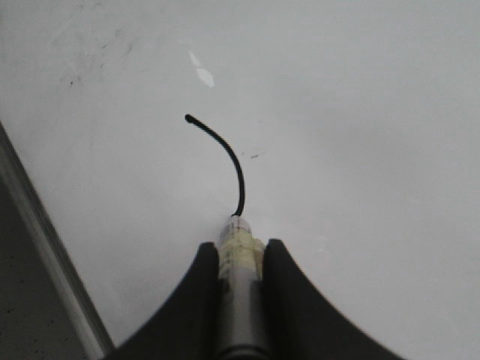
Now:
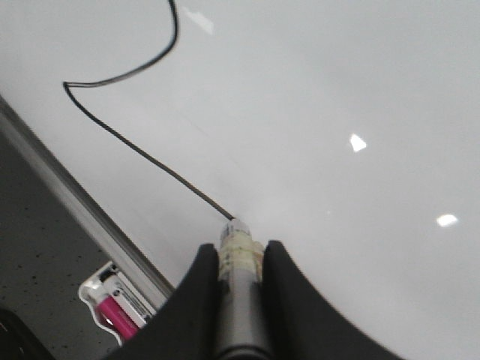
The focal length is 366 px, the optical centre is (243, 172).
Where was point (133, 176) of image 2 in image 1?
hidden
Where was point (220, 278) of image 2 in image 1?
on the gripper
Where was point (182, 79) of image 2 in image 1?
hidden
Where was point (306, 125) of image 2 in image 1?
hidden
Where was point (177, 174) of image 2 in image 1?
hidden
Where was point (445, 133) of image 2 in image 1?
out of view
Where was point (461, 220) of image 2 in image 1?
out of view
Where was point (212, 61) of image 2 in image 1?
hidden
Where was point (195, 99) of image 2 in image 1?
hidden
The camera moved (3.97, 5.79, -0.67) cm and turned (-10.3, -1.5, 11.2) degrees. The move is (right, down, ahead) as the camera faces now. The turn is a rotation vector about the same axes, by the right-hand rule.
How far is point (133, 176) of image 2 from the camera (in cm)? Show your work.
In image 1: hidden, so can't triangulate
Estimated depth ≈ 23.3 cm
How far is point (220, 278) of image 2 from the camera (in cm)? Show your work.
In image 1: it moves with the camera, so can't triangulate
Estimated depth ≈ 9.8 cm
